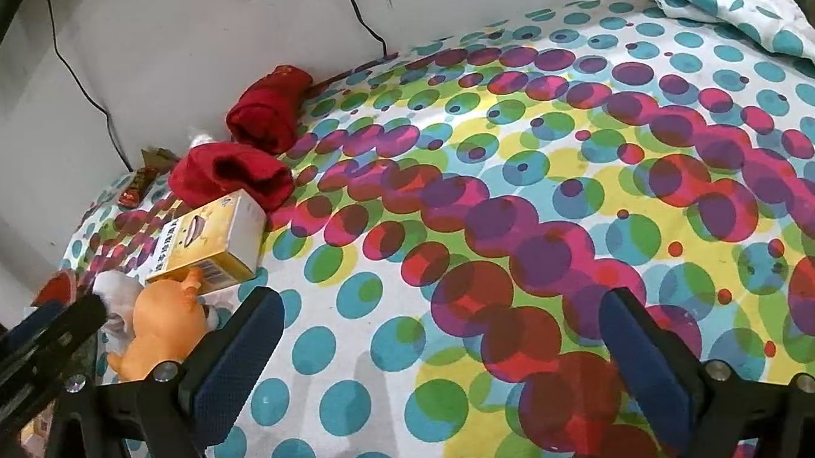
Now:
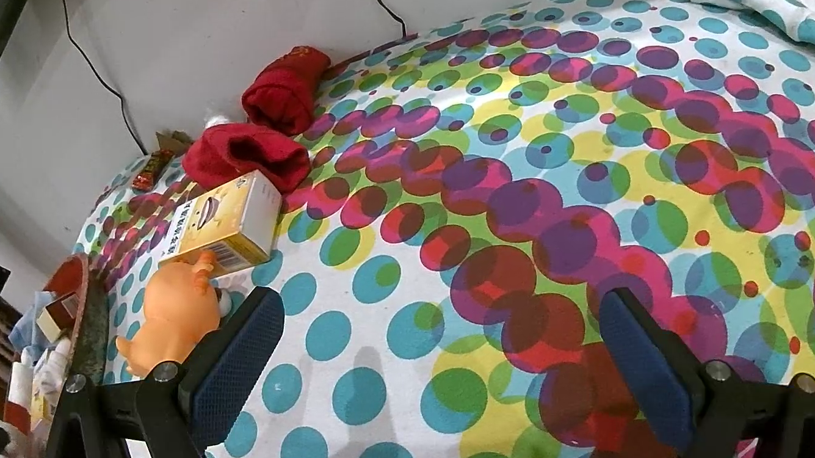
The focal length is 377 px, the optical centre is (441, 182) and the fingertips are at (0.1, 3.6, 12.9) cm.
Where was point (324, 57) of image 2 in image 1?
[306, 76]
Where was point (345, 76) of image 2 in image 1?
[326, 95]
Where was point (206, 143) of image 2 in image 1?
[191, 162]
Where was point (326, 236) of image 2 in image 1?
[310, 253]
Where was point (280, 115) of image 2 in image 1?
[264, 134]
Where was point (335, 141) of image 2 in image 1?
[317, 160]
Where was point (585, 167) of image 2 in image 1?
[560, 183]
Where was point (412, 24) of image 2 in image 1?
[392, 43]
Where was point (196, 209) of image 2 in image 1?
[182, 227]
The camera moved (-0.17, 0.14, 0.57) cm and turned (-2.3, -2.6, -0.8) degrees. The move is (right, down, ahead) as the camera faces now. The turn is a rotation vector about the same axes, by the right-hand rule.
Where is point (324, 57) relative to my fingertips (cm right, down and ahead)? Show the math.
Match in image 1: (306, 76)
Lens distortion: small
With the camera's turn undone = (306, 76) rotated by (2.3, 2.6, 0.8) degrees = (325, 59)
Parallax in y = 59 - 57 = 2 px, too small to triangulate
Estimated depth ≈ 32.2 cm
Right of the camera ≈ -10.7 cm
Down from the camera ≈ -11.5 cm
Offset = (right, down, depth) - fingertips = (-10.7, -11.5, 32.2) - (0.1, 3.6, 12.9) = (-10.8, -15.1, 19.3) cm
Would the fingertips close on that exact spot? no
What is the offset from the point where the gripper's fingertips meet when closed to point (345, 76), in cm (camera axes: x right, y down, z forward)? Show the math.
Match in image 1: (326, 95)
Lens distortion: small
With the camera's turn undone = (326, 95) rotated by (2.3, 2.6, 0.8) degrees = (345, 79)
Parallax in y = 79 - 76 = 3 px, too small to triangulate
Estimated depth ≈ 32.4 cm
Right of the camera ≈ -8.7 cm
Down from the camera ≈ -9.6 cm
Offset = (right, down, depth) - fingertips = (-8.7, -9.6, 32.4) - (0.1, 3.6, 12.9) = (-8.8, -13.2, 19.5) cm
Would the fingertips close on that exact spot? no
